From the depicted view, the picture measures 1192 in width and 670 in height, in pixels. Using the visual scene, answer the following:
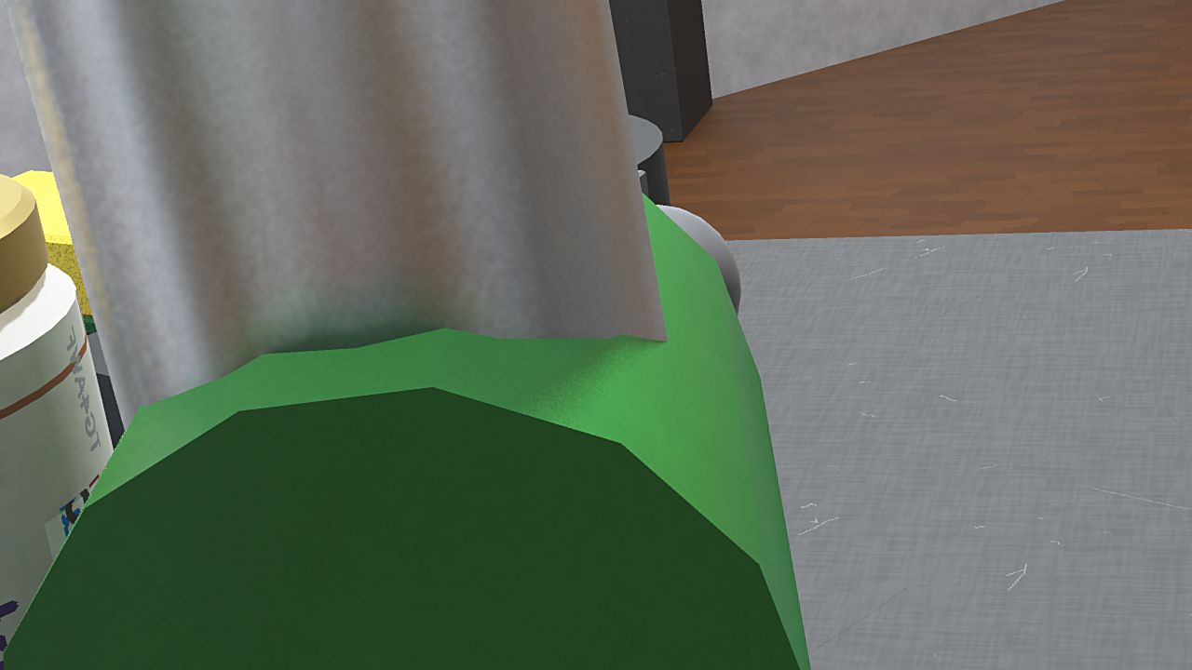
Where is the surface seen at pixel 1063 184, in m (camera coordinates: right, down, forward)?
(0.688, -0.221, 3.037)

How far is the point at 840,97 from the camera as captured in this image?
3.641m

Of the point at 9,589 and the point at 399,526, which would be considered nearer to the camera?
the point at 399,526

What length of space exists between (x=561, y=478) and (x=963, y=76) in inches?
138.66

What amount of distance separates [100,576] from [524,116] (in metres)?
0.074

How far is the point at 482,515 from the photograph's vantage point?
0.782ft

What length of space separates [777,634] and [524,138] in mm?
67

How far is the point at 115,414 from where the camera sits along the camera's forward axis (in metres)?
0.528

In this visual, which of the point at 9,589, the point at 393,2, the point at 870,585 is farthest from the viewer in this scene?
the point at 870,585

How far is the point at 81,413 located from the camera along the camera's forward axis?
1.217 ft

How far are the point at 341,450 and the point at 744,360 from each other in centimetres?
10.5

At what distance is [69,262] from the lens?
27.00 inches

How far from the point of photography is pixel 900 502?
0.504m

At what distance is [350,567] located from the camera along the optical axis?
0.241 meters

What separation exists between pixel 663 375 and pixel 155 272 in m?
0.066

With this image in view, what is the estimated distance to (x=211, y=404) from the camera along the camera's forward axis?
0.801 ft

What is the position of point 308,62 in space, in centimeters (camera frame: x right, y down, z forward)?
(-3.3, -3.1, 23.6)

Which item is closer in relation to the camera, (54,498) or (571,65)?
(571,65)

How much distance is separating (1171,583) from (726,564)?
239mm

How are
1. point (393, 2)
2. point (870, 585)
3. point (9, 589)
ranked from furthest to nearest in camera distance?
point (870, 585) → point (9, 589) → point (393, 2)

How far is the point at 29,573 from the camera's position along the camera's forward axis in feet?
1.179

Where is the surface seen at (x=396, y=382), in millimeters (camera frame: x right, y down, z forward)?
(-23, 5, 235)

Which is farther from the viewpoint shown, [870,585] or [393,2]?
[870,585]
